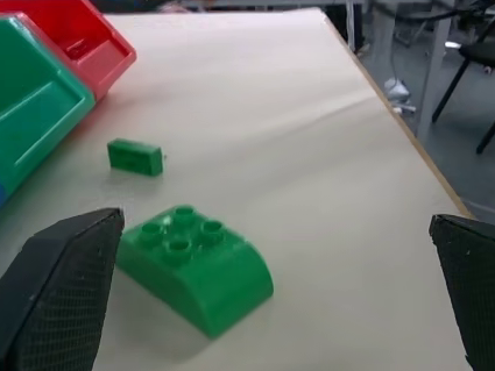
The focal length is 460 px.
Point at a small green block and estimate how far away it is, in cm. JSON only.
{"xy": [131, 156], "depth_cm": 26.1}
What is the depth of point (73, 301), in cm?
7.3
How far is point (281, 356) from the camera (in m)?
0.150
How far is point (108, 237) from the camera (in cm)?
9.3
